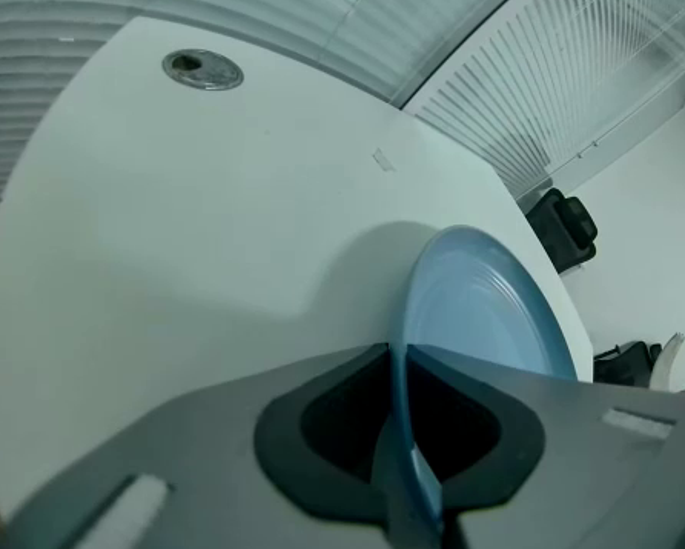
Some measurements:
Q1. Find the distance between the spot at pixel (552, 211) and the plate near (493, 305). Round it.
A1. Estimated: 147cm.

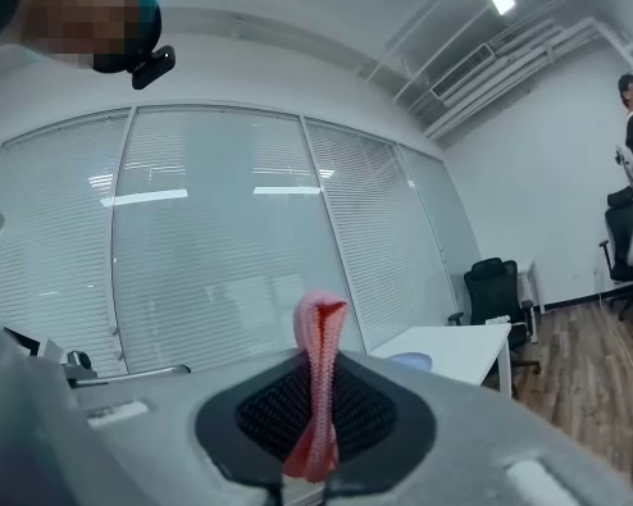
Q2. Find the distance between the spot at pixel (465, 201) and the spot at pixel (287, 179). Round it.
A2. Estimated: 248cm.

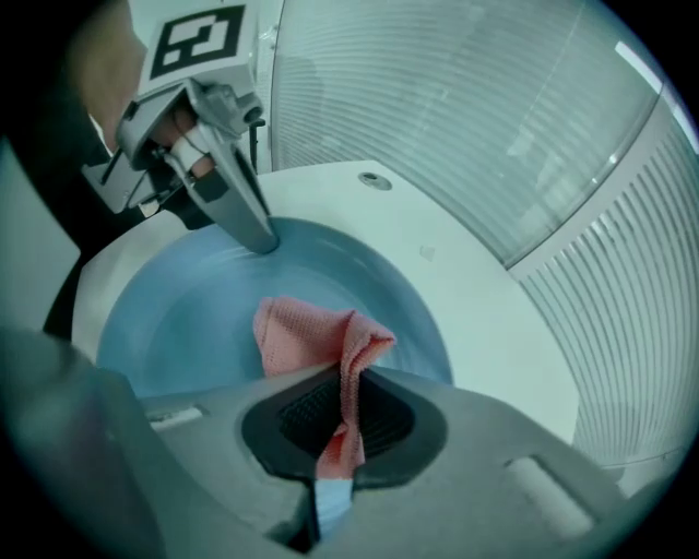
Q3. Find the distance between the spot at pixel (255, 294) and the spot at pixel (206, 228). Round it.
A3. Estimated: 7cm.

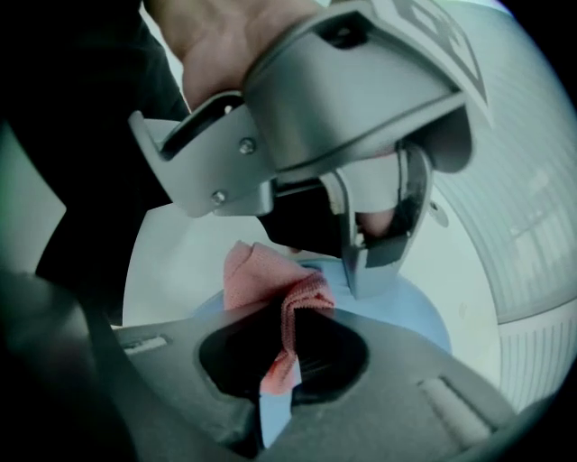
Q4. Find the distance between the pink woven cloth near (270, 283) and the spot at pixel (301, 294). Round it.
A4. Estimated: 3cm.

